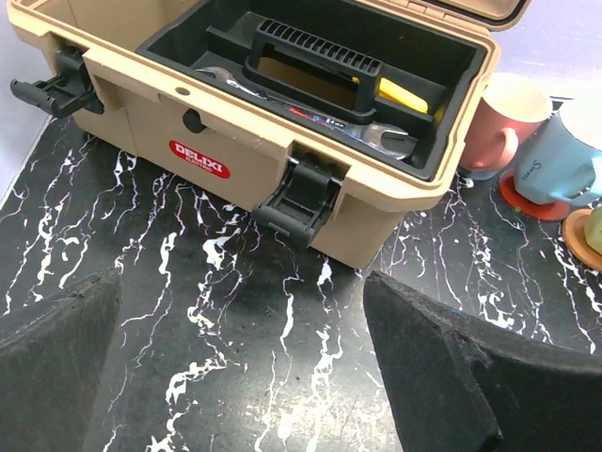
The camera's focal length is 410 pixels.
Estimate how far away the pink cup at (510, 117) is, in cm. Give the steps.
Real size ≈ 11.9 cm
Edges: (488, 171), (527, 79)
Size in the image = √((527 − 488)² + (171 − 79)²) = 100 px
Depth = focal length × real size ÷ size in the image = 410 × 11.9 ÷ 100 = 48.8 cm
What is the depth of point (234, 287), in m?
0.44
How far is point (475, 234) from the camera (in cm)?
48.9
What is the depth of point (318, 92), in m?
0.41
